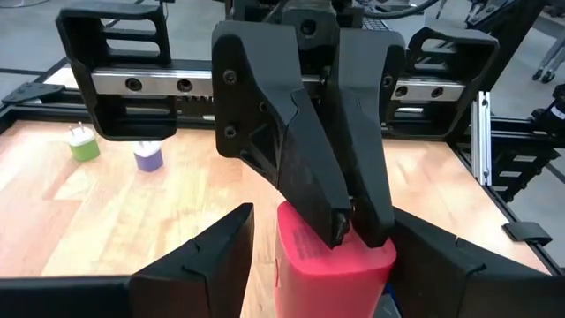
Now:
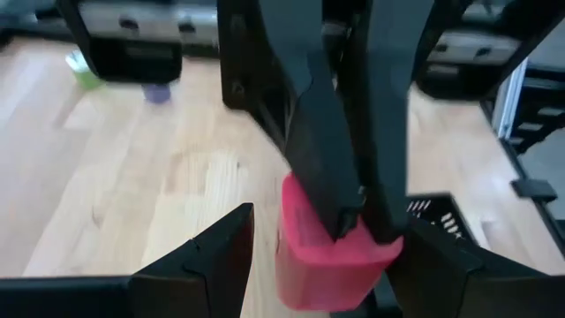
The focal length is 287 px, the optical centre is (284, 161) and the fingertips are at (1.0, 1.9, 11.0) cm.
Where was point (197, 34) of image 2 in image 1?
[193, 90]
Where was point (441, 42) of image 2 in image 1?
[400, 86]
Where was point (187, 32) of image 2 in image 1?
[184, 89]
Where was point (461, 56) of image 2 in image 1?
[419, 97]
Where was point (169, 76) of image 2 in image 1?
[166, 132]
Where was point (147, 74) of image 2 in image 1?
[145, 131]
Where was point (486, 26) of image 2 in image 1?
[435, 74]
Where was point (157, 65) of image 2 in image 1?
[155, 122]
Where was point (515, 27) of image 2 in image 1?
[458, 73]
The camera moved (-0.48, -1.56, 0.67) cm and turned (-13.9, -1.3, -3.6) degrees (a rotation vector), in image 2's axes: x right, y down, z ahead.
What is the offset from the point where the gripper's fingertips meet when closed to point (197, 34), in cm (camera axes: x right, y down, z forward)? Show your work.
In image 1: (193, 90)
Lens distortion: small
Corrected for the turn = (193, 90) rotated by (13.9, 1.3, 3.6) degrees = (199, 4)
Shift in y = 4 - 34 = -30 px
Pixels from centre = 4 - 161 = -157 px
Depth = (focal length * move down - pixels from centre * move ahead) / shift = (287 * (-1.56) - (-157) * 0.67) / (-30) = (-447.72 - (-105.19)) / (-30) = -342.53 / (-30) = 11.4 cm
Right of the camera = (x - centre x) * depth / focal length = (197 - 284) * 11.4 / 287 = -3.5 cm
Down from the camera = (y - centre y) * depth / focal length = (34 - 161) * 11.4 / 287 = -5.0 cm
From the fingertips = (right, down, depth) - fingertips = (-3.5, -5.0, 11.4) - (1.0, 1.9, 11.0) = (-4.5, -6.9, 0.4) cm
Between the fingers? no
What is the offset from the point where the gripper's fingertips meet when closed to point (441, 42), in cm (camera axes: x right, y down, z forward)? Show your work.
In image 1: (400, 86)
Lens distortion: small
Corrected for the turn = (400, 86) rotated by (13.9, 1.3, 3.6) degrees = (427, 13)
Shift in y = 13 - 42 = -29 px
Pixels from centre = 13 - 161 = -148 px
Depth = (focal length * move down - pixels from centre * move ahead) / shift = (287 * (-1.56) - (-148) * 0.67) / (-29) = (-447.72 - (-99.16)) / (-29) = -348.56 / (-29) = 12.0 cm
Right of the camera = (x - centre x) * depth / focal length = (441 - 284) * 12.0 / 287 = 6.6 cm
Down from the camera = (y - centre y) * depth / focal length = (42 - 161) * 12.0 / 287 = -5.0 cm
From the fingertips = (right, down, depth) - fingertips = (6.6, -5.0, 12.0) - (1.0, 1.9, 11.0) = (5.6, -6.9, 1.0) cm
Between the fingers? no
